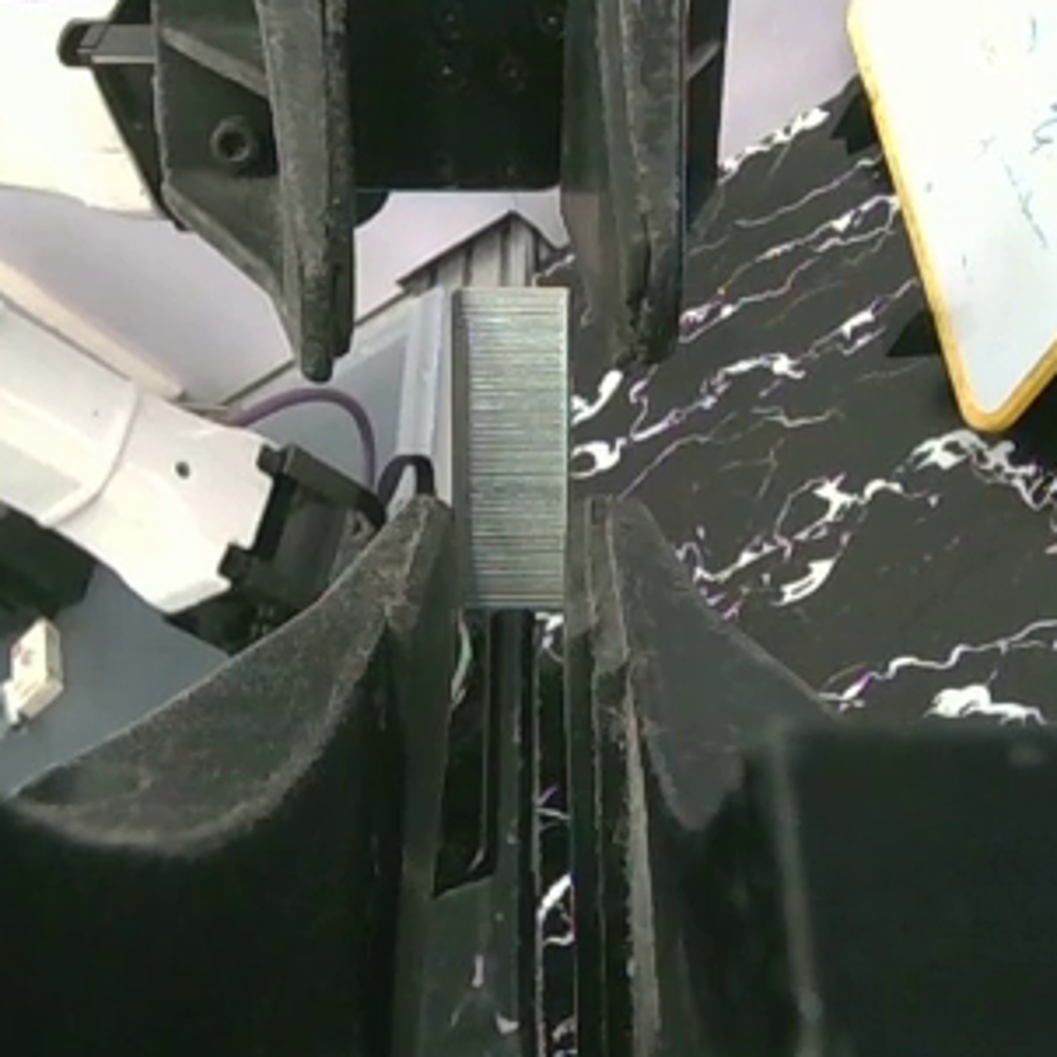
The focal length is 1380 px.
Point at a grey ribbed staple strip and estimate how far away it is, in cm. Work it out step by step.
Position in the image: (509, 334)
Edge pixels: (511, 288), (511, 607)
Span in the image = 607 - 288 = 319 px
True span ≈ 3.5 cm
Distance from the camera = focal length · true span / span in the image = 1380 · 3.5 / 319 = 15.1 cm
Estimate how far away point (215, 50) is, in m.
0.189
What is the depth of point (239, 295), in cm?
88.6
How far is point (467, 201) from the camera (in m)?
0.834
